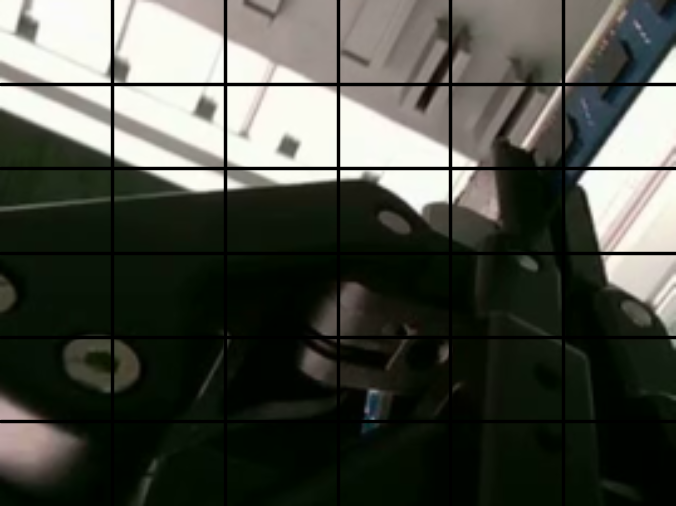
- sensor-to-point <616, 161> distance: 0.39 metres
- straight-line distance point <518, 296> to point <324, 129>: 0.29 metres
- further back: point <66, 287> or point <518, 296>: Point <518, 296>
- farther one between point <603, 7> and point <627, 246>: Point <627, 246>
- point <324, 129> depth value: 0.39 metres
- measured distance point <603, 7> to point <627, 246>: 0.12 metres
